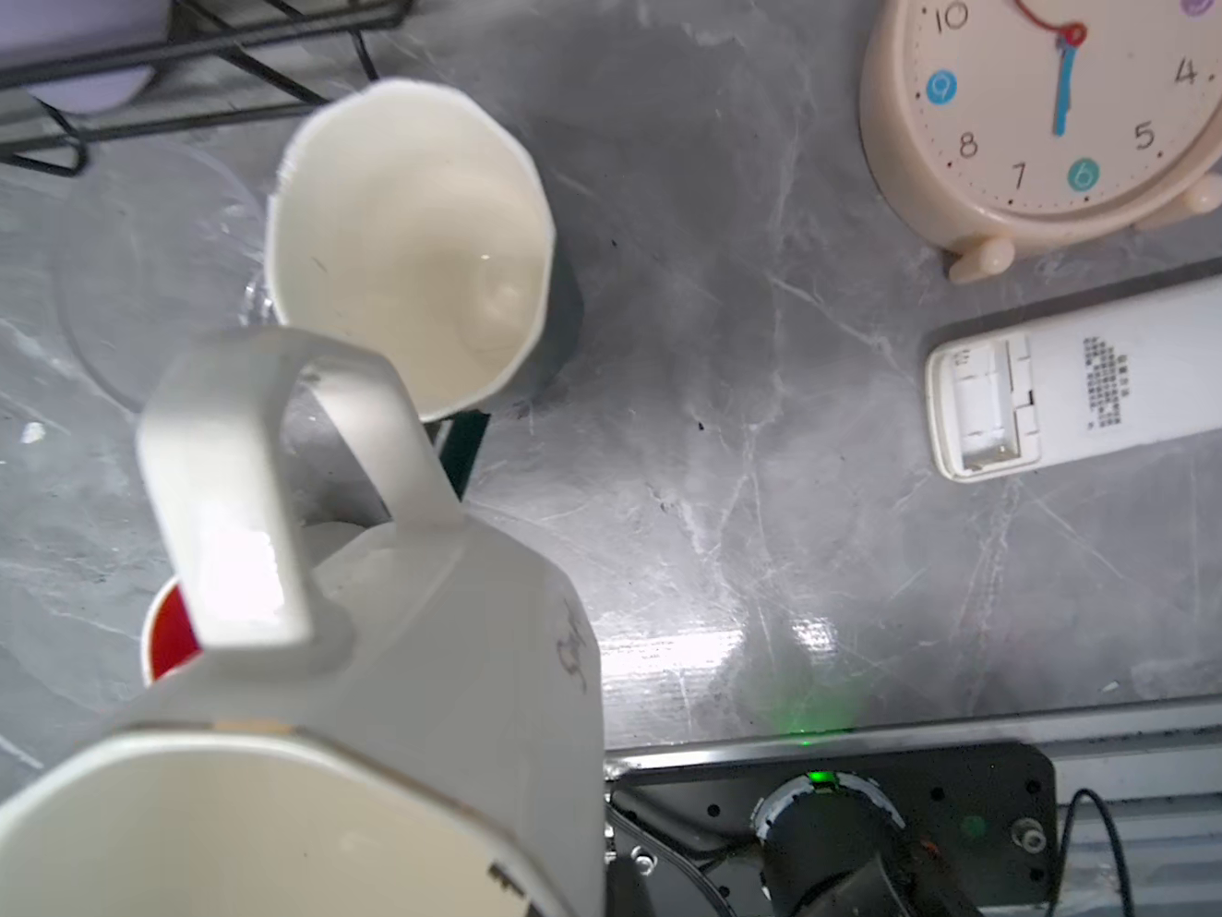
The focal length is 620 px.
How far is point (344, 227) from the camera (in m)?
0.196
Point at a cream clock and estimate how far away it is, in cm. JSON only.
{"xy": [1051, 121], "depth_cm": 21.7}
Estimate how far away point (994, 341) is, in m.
0.245
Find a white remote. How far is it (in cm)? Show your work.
Pixel: (1186, 359)
Edges: (1107, 304), (1139, 444)
Size in the image = √((1139 − 1107)² + (444 − 304)²) = 144 px
Physical size ≈ 5.3 cm
Distance = focal length × physical size ÷ size in the image = 620 × 5.3 ÷ 144 = 22.8 cm
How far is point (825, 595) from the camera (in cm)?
28.4
